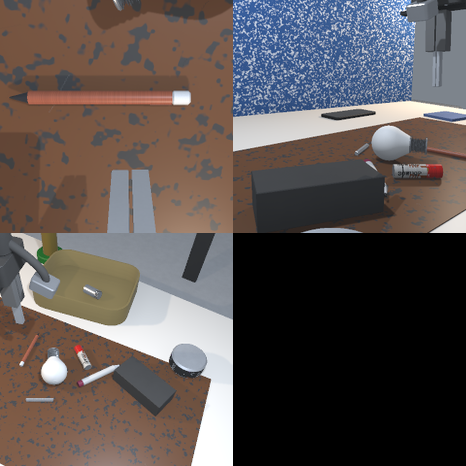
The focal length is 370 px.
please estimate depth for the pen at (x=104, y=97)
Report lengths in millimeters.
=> 216
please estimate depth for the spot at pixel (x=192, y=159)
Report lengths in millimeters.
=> 235
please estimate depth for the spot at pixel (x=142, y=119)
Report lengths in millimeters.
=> 228
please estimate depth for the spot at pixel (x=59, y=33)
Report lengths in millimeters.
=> 213
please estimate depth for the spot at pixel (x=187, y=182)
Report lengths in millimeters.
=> 240
